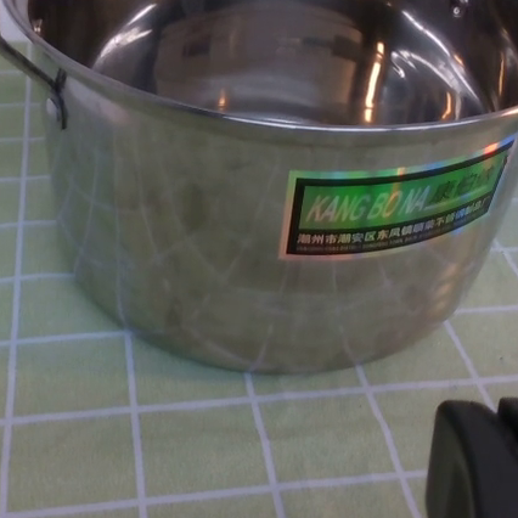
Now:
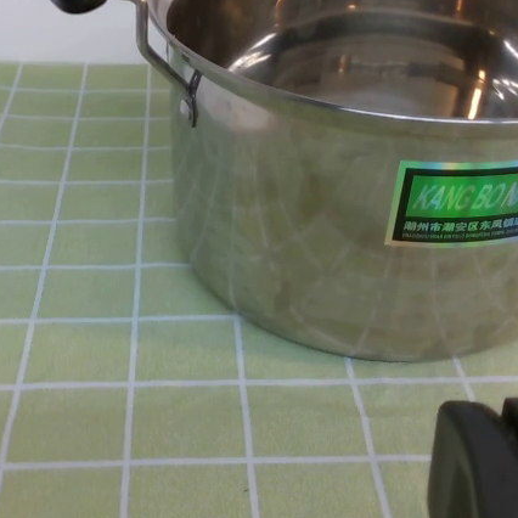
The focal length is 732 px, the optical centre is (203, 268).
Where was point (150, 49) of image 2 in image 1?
[4, 42]
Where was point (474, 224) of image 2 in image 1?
[371, 234]
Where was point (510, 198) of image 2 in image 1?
[407, 206]
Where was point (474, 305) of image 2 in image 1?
[376, 314]
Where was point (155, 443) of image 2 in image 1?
[35, 490]
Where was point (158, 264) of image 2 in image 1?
[40, 275]
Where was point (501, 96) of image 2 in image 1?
[401, 73]
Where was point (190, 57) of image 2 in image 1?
[51, 55]
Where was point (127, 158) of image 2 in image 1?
[4, 151]
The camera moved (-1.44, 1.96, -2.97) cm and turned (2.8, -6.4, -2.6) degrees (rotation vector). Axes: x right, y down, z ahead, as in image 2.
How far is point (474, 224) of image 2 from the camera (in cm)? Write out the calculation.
In image 1: (371, 234)
Lens distortion: small
Without the rotation = (371, 234) rotated by (-2.8, 6.4, 2.6) degrees = (460, 279)
Shift in y = 279 - 224 = 55 px
Pixels from centre = 279 - 268 = 11 px
Depth = (focal length · move down - pixels from centre · move ahead) / shift = (732 · 1.96 - 11 · (-2.97)) / 55 = (1434.72 - (-32.67)) / 55 = 1467.39 / 55 = 26.7 cm
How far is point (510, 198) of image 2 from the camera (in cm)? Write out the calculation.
In image 1: (407, 206)
Lens distortion: small
Without the rotation = (407, 206) rotated by (-2.8, 6.4, 2.6) degrees = (500, 252)
Shift in y = 252 - 198 = 54 px
Pixels from centre = 252 - 268 = -16 px
Depth = (focal length · move down - pixels from centre · move ahead) / shift = (732 · 1.96 - (-16) · (-2.97)) / 54 = (1434.72 - 47.52) / 54 = 1387.2 / 54 = 25.7 cm
